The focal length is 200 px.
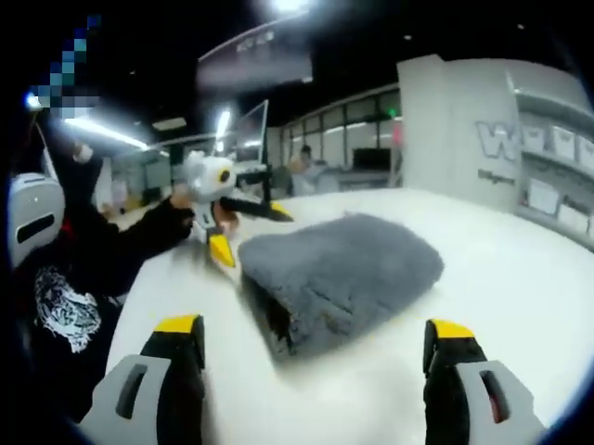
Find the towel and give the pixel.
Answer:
(344,269)

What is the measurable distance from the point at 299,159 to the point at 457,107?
8.859ft

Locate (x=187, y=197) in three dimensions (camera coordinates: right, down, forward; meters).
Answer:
(-0.212, -0.056, 0.297)

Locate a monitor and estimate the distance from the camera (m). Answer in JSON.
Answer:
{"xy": [246, 129], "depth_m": 0.739}

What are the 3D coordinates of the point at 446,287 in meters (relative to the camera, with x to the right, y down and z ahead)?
(0.198, 0.084, 0.223)

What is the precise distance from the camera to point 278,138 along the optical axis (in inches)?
224.09

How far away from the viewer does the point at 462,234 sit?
1.312 feet

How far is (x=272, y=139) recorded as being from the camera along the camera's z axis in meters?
5.555

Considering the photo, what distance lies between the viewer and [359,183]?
254.8 centimetres

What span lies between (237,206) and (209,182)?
76 mm

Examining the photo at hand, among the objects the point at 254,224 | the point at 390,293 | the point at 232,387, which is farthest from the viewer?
the point at 254,224

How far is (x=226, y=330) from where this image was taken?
17.9 centimetres

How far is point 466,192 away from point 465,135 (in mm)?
787

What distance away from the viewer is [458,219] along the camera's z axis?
0.521 m

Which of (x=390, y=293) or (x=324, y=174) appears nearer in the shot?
(x=390, y=293)

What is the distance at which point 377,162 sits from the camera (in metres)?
3.276

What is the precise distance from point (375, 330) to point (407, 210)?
0.546 m

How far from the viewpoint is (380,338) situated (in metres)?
0.164
